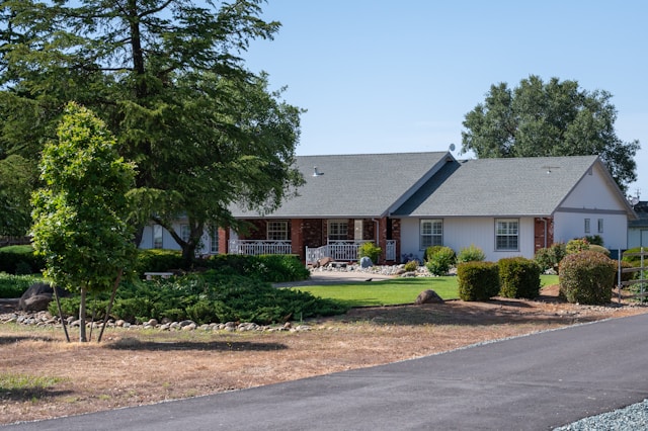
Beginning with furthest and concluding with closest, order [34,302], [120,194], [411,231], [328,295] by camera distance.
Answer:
[411,231], [328,295], [34,302], [120,194]

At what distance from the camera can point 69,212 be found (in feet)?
52.5

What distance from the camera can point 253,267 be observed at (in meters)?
32.1

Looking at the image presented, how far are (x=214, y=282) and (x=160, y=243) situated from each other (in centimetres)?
2834

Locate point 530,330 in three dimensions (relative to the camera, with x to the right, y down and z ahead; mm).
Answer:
(4255, 2373, 18031)

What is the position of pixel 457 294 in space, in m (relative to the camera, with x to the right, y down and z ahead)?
(3.91, 2.34, 25.67)

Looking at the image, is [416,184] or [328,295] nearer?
[328,295]

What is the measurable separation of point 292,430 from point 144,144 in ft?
55.3

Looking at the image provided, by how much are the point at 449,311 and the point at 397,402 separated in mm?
11364

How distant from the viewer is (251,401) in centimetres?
1031

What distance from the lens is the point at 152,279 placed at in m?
24.4

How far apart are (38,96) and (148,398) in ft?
49.7

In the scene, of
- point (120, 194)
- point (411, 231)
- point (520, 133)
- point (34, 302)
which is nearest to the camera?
point (120, 194)

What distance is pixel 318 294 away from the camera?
85.5ft

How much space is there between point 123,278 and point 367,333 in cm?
496

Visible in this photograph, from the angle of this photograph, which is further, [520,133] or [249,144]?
[520,133]

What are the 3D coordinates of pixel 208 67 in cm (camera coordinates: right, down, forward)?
(-327, -419, 2464)

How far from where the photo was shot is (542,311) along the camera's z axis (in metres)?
22.3

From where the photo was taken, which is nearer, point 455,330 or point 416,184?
point 455,330

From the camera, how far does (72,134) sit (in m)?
16.5

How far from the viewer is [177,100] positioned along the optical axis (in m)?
24.1

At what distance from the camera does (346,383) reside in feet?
37.5

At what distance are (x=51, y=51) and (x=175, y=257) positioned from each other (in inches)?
410
